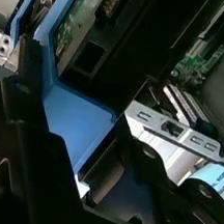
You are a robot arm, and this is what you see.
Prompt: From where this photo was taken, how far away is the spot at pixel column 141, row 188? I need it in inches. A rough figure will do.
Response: 4 inches or so.

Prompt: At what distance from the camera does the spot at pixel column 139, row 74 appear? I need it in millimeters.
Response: It's roughly 134 millimeters from the lens.

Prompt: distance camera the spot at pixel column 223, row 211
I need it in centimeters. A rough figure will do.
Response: That's 12 centimeters.

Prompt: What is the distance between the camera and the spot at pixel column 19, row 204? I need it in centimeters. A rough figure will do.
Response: Roughly 8 centimeters.

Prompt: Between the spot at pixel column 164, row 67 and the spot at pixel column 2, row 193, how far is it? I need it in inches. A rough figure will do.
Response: My estimate is 3 inches.

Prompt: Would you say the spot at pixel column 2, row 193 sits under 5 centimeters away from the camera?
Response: nope

